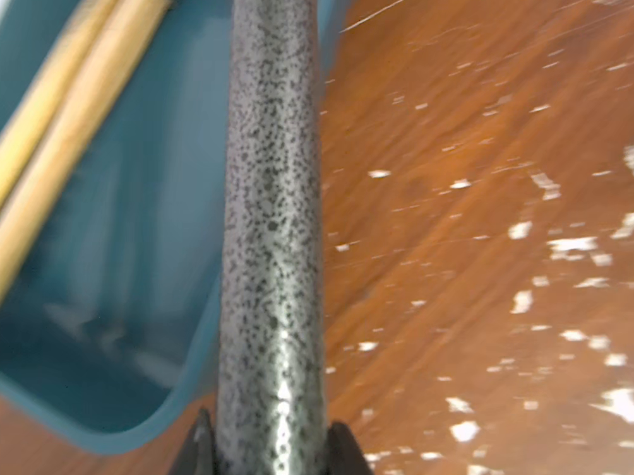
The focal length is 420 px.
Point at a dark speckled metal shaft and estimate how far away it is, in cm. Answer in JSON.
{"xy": [287, 454], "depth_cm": 6.7}
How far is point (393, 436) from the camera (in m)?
0.211
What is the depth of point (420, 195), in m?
0.240
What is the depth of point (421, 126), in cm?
25.2
